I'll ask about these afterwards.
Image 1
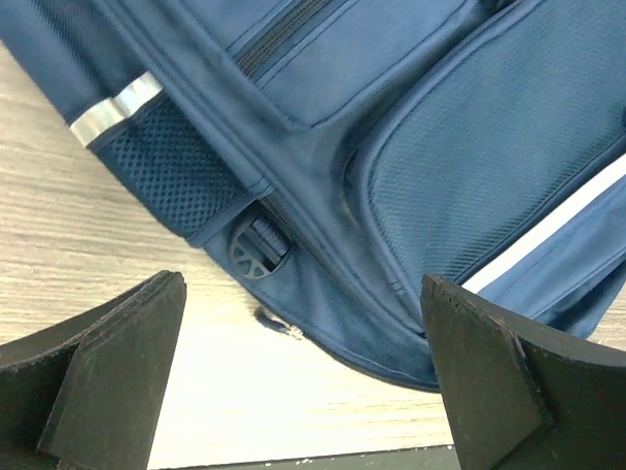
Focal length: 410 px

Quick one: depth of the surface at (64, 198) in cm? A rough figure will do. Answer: 21
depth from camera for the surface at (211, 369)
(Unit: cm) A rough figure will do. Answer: 25
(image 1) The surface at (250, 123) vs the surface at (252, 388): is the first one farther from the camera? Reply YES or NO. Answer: NO
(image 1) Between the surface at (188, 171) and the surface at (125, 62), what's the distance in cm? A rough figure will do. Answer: 5
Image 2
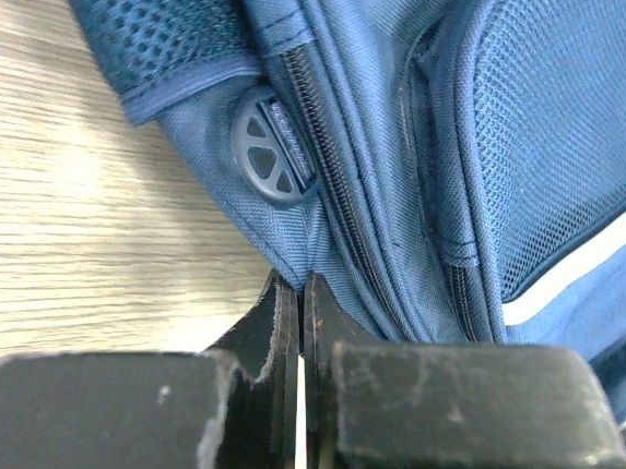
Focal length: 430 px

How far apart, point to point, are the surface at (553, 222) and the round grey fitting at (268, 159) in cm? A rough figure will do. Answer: 10
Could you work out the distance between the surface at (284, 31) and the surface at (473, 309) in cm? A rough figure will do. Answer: 10
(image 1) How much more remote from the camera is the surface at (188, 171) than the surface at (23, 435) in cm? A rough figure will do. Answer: 11
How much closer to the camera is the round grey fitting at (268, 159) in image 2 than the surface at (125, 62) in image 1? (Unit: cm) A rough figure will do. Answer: 5
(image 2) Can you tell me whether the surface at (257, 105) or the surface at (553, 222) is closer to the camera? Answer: surface at (257, 105)
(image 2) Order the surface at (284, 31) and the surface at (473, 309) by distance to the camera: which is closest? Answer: surface at (284, 31)
